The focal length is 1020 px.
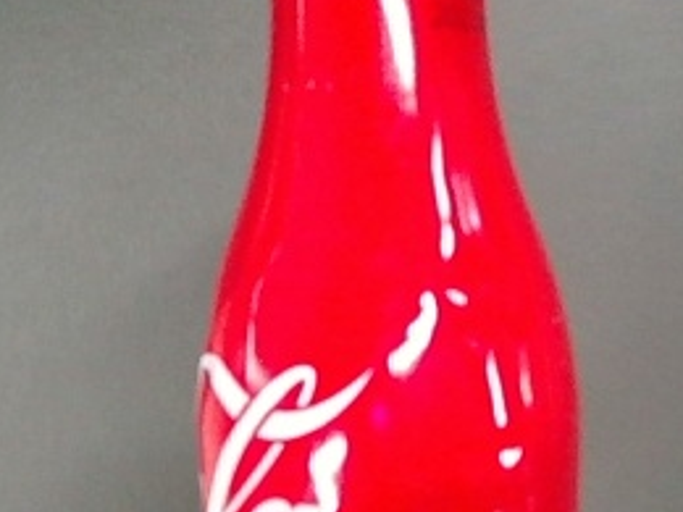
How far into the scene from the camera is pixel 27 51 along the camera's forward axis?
0.316 meters

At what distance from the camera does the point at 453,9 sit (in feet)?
0.395

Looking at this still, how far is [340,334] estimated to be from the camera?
0.364 feet

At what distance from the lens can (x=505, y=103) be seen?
0.315 meters

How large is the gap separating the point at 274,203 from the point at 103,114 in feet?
0.684

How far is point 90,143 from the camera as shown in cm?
31.7

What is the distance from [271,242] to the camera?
119mm

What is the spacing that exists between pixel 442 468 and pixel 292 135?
0.042 metres

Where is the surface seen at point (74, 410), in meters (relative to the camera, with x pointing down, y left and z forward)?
(0.049, 0.082, 0.321)

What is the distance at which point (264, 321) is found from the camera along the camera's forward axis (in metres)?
0.116

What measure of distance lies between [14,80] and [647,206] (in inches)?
7.65

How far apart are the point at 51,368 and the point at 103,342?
0.71 inches

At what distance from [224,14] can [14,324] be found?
0.113 metres

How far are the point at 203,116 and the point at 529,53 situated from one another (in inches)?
3.94

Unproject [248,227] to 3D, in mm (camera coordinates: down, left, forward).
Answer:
(-3, 11, 124)

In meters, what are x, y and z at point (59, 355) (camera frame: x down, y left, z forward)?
(0.032, 0.086, 0.320)

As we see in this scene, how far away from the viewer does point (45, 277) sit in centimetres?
31.9

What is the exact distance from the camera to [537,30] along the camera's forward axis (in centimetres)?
31.4
